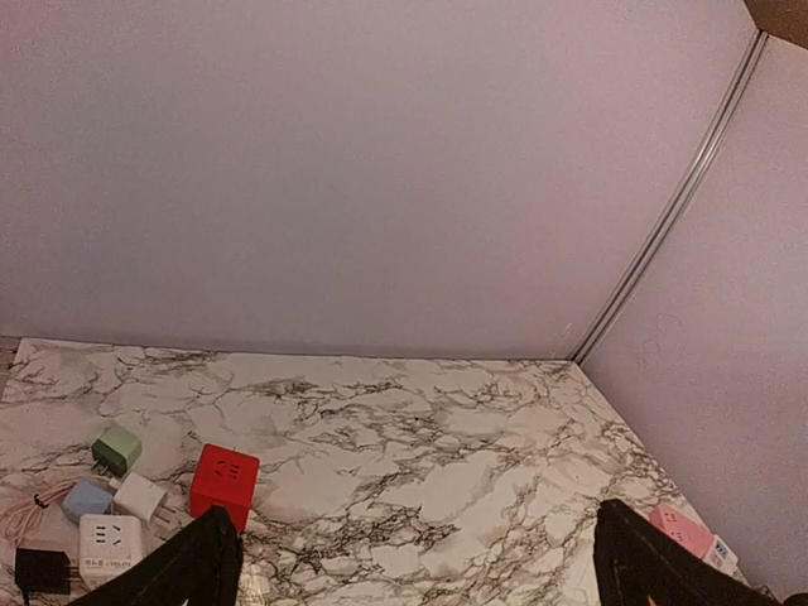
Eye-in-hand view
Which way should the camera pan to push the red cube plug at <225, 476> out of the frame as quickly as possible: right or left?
right

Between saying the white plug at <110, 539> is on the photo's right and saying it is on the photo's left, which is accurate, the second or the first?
the second

